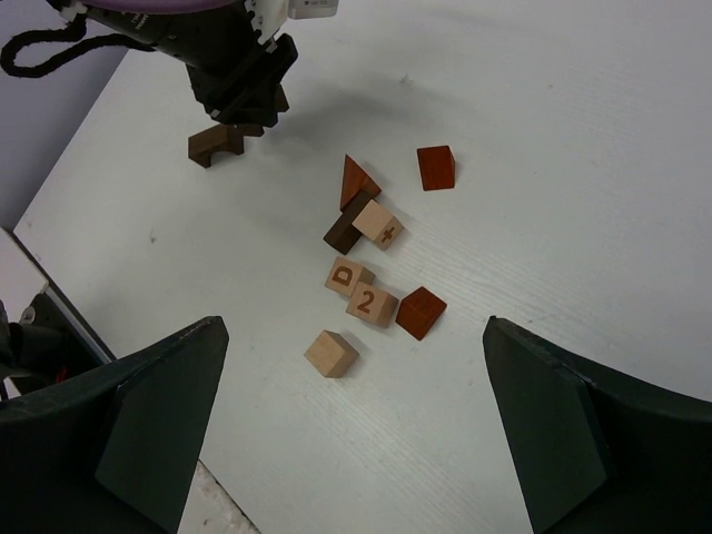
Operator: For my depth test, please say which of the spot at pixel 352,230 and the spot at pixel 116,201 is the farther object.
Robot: the spot at pixel 116,201
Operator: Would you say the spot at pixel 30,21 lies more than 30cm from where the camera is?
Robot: yes
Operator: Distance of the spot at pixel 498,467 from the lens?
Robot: 32.9cm
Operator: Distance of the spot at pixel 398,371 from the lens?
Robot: 37.9cm
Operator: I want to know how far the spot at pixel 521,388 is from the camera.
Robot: 11.5cm
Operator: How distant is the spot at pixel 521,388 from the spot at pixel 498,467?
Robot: 25.4cm
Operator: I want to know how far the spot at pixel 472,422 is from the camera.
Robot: 34.5cm
